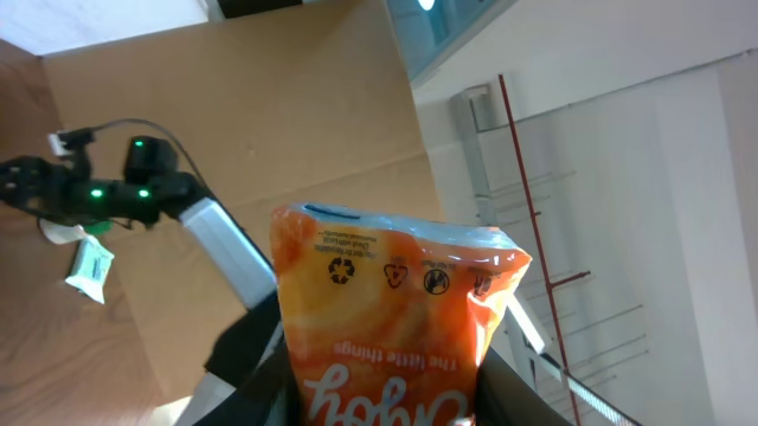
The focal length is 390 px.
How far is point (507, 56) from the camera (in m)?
1.595
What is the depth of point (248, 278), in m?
0.500
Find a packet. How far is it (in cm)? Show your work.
Pixel: (398, 283)
Opposite edges: (282, 315), (502, 315)
Apparent span = 502 - 282 = 220 px
Actual span ~ 4.4 cm
Depth = focal length * actual span / apparent span = 390 * 4.4 / 220 = 7.8 cm
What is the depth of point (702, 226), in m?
1.469
